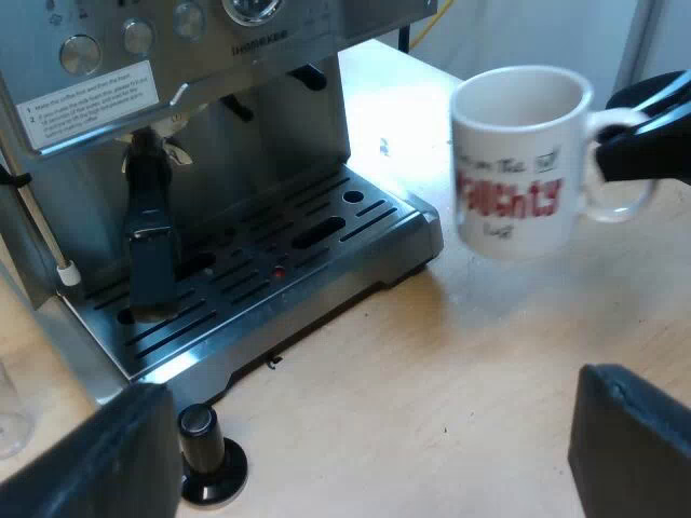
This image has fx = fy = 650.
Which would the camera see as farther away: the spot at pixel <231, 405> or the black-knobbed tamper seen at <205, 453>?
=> the spot at pixel <231, 405>
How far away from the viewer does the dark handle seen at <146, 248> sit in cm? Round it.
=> approximately 33 cm
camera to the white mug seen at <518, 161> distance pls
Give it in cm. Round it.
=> approximately 37 cm
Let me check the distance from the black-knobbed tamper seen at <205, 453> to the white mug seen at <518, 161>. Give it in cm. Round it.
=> approximately 26 cm
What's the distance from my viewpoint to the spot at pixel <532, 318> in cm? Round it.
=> approximately 56 cm
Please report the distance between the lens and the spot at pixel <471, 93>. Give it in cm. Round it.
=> approximately 41 cm
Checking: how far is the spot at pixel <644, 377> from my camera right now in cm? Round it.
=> approximately 51 cm
